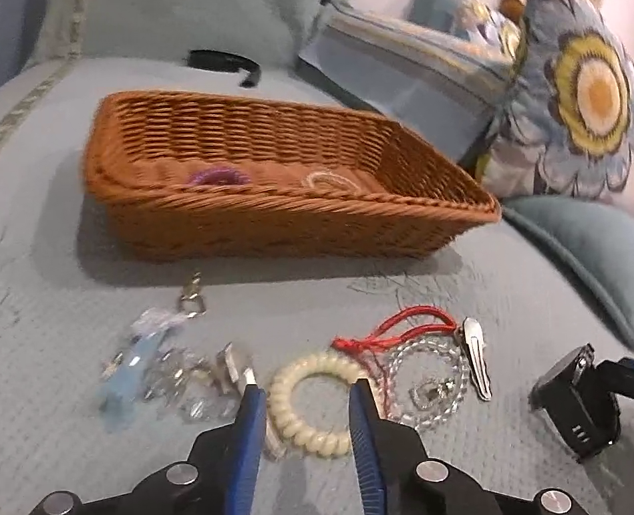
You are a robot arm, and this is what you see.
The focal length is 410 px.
Tell me how far it is between the spot at pixel (x=311, y=44) and the spot at pixel (x=351, y=356). (in m)
1.062 metres

For this image, is the camera closer to the spot at pixel (x=129, y=429) or not, when compared with the spot at pixel (x=186, y=369)? (Y/N)
Y

How far from the camera would you say the spot at pixel (x=149, y=241) is in m?
0.219 metres

please estimate depth for the spot at pixel (x=351, y=356)
(in m)
0.213 metres

Distance between the spot at pixel (x=540, y=339) and the spot at pixel (x=149, y=241) please
(in m)
0.282 metres

The spot at pixel (x=69, y=299) is less than 0.5 metres from camera, true? (Y/N)
Y

Please report the distance between the lens and the spot at pixel (x=540, y=339). (in m)
0.278 metres

